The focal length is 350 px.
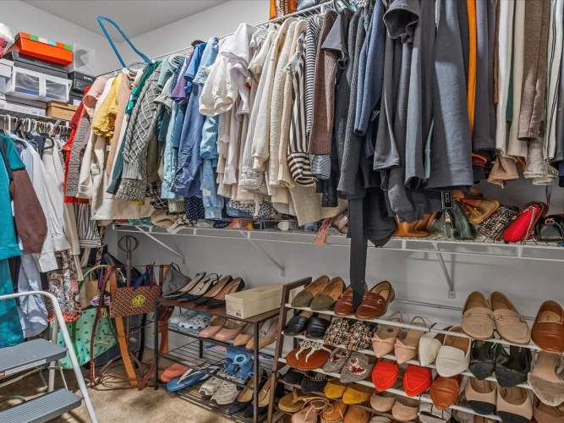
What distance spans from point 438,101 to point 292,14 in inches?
30.7

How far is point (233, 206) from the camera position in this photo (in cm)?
155

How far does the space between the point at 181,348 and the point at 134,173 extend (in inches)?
62.4

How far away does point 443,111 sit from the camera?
880mm

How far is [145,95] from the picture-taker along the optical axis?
1736mm

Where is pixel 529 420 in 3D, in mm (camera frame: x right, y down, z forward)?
(886, 748, 1148)

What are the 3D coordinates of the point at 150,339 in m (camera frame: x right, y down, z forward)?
(-1.03, 1.01, 2.87)

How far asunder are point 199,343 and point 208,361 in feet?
0.52

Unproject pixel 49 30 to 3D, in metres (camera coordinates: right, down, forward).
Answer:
(-1.78, -1.40, 2.89)

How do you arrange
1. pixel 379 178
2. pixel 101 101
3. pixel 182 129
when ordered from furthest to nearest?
1. pixel 101 101
2. pixel 182 129
3. pixel 379 178

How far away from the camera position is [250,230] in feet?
6.42

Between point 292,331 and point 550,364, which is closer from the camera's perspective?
point 550,364

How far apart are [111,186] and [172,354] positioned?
5.00 ft

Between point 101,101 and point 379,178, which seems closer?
point 379,178

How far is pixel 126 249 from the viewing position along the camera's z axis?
2754 millimetres

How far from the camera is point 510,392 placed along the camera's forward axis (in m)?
1.28

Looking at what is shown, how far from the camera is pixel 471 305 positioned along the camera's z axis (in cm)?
137

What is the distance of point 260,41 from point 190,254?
68.6 inches

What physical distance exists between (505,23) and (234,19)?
6.70ft

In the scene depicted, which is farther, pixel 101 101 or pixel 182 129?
pixel 101 101

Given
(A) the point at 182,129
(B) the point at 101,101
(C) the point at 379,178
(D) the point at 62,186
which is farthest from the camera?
(D) the point at 62,186

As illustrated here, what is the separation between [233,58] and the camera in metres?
1.37

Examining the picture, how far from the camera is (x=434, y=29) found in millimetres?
933
